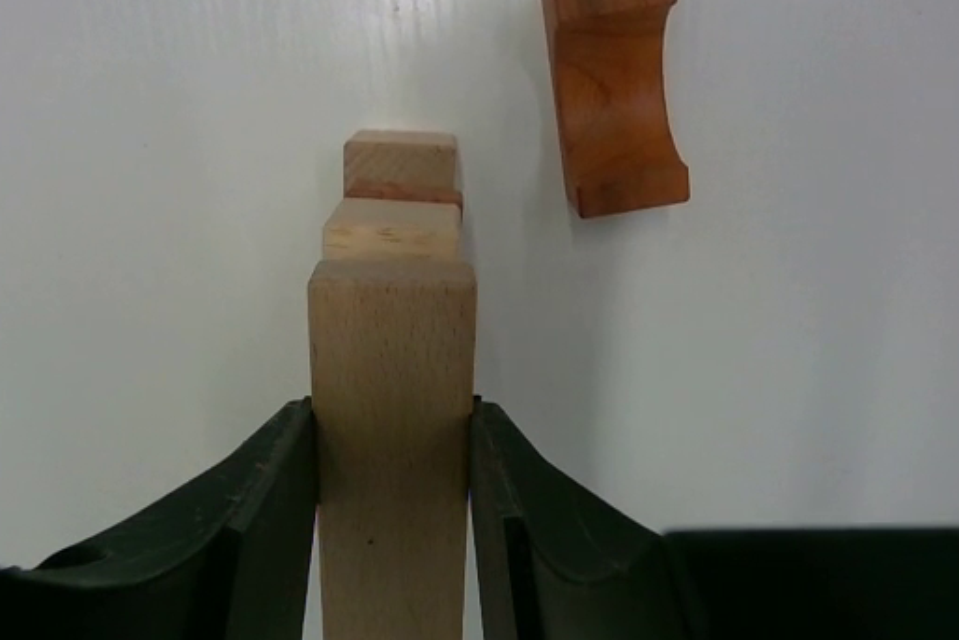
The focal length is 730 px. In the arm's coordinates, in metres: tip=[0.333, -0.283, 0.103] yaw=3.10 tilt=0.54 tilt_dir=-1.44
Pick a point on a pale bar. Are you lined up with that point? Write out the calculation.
Pale bar: at (390, 497)
Where the gripper would land: (393, 419)
Error right in the image ≈ 0.001 m
Error up in the image ≈ -0.009 m
Image right, in the arm's axes = (cos(yaw), sin(yaw)) = (cos(3.10), sin(3.10)) = (-0.999, 0.042)
Image up, in the arm's axes = (-sin(yaw), cos(yaw)) = (-0.042, -0.999)
Move = error right × image right + error up × image up = 0.001 × (-0.999, 0.042) + (-0.009) × (-0.042, -0.999) = (-0.001, 0.009) m
Target = tip + move = (0.333, -0.283) + (-0.001, 0.009) = (0.332, -0.274) m
Length of the move = √((-0.001)² + 0.009²) = 0.009 m
Lined up (within 0.02 m)? 0.009 < 0.02, so yes
